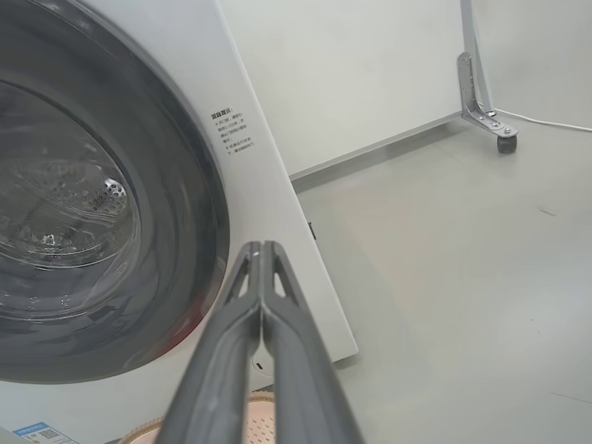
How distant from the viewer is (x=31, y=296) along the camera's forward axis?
441 mm

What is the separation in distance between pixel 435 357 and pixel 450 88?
2.382 feet

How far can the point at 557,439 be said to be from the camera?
41.7 centimetres

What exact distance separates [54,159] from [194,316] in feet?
0.805

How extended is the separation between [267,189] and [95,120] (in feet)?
0.606

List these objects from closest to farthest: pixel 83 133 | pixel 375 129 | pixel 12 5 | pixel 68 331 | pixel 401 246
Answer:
pixel 12 5, pixel 83 133, pixel 68 331, pixel 401 246, pixel 375 129

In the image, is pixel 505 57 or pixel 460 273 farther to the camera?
pixel 505 57

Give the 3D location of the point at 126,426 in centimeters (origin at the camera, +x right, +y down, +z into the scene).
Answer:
(-29.9, 36.0, 57.4)

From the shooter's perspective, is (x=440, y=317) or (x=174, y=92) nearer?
(x=174, y=92)

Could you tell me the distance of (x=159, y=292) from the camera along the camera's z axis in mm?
413

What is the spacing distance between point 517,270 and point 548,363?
18.4 cm

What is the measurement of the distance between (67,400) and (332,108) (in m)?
0.837

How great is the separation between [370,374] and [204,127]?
0.463 m

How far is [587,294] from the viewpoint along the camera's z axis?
1.790ft

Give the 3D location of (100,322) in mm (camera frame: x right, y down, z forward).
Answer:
(-251, 129, 428)

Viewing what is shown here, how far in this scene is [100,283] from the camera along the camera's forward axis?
1.404 feet

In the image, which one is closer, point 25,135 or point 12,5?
point 12,5

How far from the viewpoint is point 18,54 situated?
0.283 metres

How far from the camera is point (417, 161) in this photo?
104.1 cm

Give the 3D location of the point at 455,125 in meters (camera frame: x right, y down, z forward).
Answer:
(0.496, -0.302, 1.139)

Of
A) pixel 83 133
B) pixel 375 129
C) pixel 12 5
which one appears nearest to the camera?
pixel 12 5

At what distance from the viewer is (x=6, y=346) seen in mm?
428

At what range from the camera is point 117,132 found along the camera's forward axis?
326 millimetres
